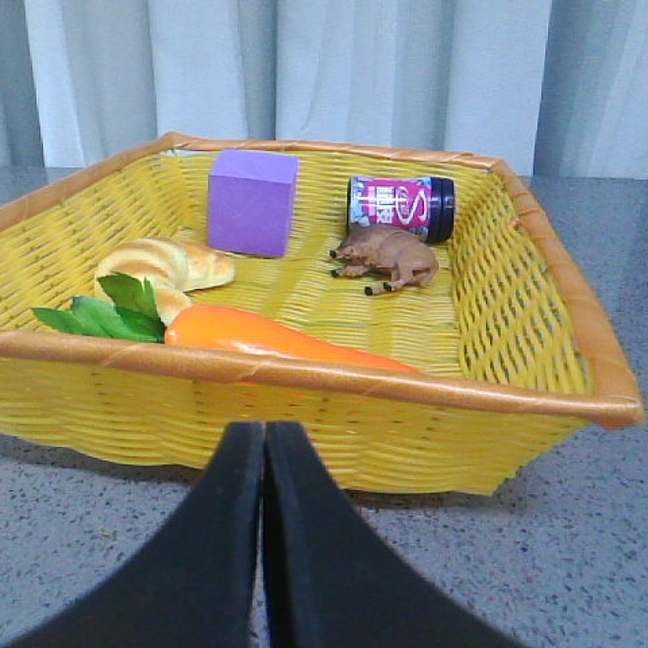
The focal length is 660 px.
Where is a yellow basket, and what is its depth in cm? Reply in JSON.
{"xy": [512, 340], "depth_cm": 30.2}
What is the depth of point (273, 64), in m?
0.710
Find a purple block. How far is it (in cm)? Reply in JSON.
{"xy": [250, 182], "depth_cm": 46.1}
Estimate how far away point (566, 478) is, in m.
0.278
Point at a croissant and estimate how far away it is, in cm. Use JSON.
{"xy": [178, 266], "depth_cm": 40.0}
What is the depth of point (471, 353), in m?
0.340
